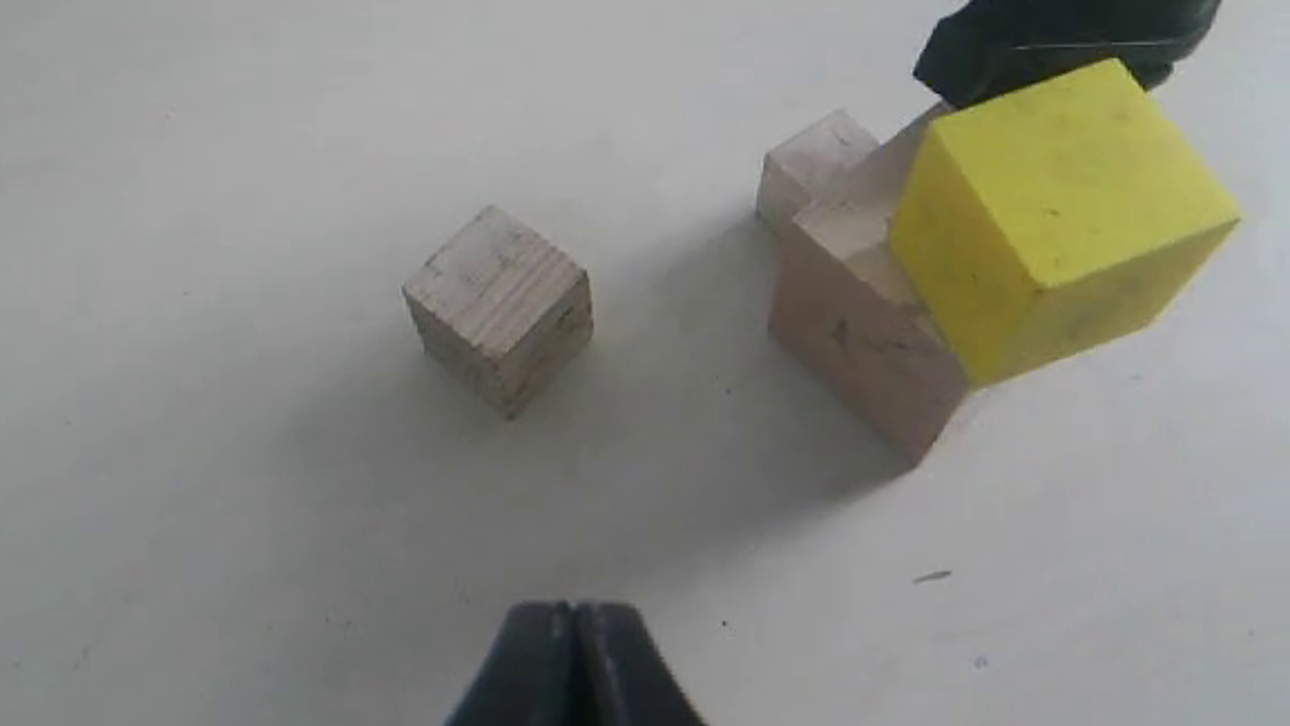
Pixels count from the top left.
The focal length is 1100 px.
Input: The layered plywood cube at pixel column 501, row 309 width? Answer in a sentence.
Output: For the layered plywood cube at pixel column 501, row 309, the width is 6.7 cm.
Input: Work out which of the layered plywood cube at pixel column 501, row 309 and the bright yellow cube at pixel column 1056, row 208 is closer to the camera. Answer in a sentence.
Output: When the layered plywood cube at pixel column 501, row 309 and the bright yellow cube at pixel column 1056, row 208 are compared by distance to the camera, the closer is the bright yellow cube.
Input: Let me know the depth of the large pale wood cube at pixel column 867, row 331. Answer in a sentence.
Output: The estimated depth of the large pale wood cube at pixel column 867, row 331 from the camera is 37.9 cm.
